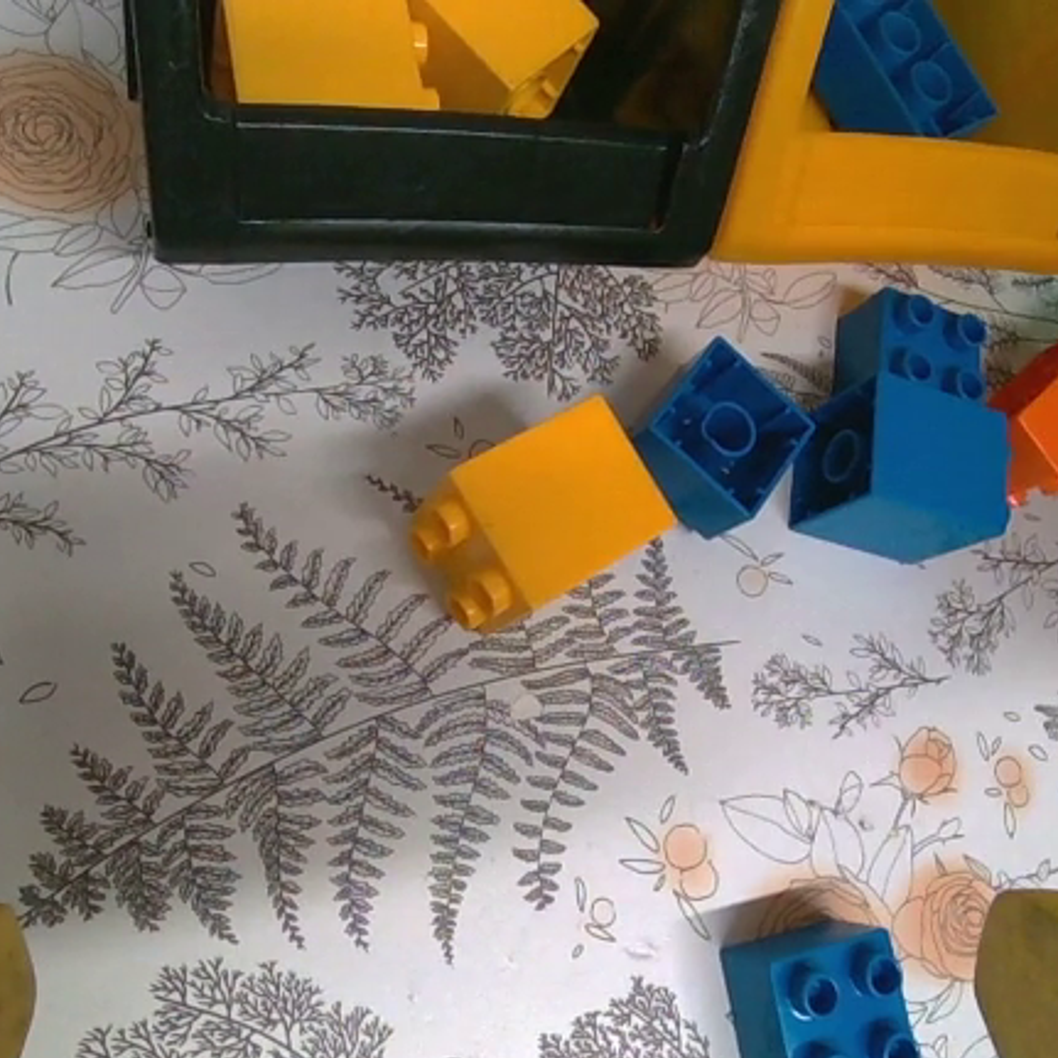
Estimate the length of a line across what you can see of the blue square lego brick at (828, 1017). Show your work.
Physical size ≈ 3.7 cm
Opposite edges: (734, 1039), (904, 1000)
Apparent size = √((904 − 734)² + (1039 − 1000)²) = 174 px
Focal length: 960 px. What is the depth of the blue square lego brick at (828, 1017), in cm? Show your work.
Distance = focal length × physical size / apparent size = 960 × 3.7 / 174 = 20.4 cm
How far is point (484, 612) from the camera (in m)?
0.190
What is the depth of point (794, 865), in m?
0.223
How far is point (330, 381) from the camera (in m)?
0.213
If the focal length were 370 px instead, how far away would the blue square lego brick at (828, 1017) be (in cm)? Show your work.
Distance = focal length × physical size / apparent size = 370 × 3.7 / 174 = 7.9 cm
